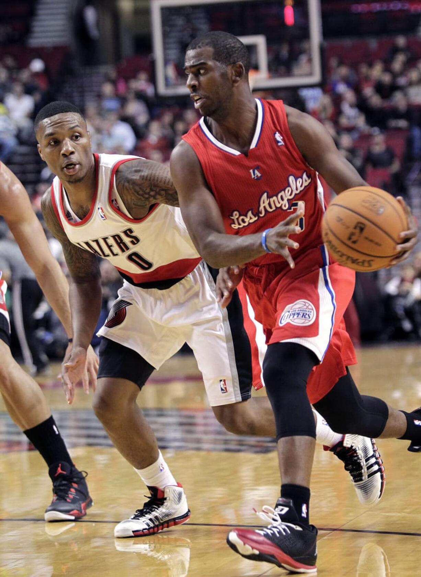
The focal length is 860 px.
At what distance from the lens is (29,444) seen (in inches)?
243

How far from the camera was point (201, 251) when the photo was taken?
3.15 m

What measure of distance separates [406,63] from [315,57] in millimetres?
8547

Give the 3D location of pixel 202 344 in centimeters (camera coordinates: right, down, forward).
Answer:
(-4, 26, 400)

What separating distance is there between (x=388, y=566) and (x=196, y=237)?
1347 mm

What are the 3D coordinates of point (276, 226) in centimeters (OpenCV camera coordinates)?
(23, -22, 302)

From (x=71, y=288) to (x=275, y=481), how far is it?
1.46 meters

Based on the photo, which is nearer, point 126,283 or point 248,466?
point 126,283

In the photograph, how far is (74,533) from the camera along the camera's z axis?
380 centimetres

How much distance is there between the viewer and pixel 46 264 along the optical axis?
4352mm

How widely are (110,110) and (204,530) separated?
1535cm

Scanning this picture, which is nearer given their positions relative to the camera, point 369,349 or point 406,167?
point 369,349

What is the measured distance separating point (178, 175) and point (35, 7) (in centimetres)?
2304

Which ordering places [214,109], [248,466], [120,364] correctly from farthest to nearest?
[248,466] > [120,364] > [214,109]

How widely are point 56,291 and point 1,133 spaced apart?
42.2ft

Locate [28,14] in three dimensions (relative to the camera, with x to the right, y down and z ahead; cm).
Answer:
(-518, -780, 2442)

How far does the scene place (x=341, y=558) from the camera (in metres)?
3.11

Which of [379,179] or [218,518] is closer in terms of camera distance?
[218,518]

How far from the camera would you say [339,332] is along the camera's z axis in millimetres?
3447

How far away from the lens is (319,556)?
124 inches

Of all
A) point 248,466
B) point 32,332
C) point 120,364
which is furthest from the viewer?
point 32,332

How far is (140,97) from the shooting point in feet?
59.3

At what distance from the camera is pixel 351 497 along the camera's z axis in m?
4.10
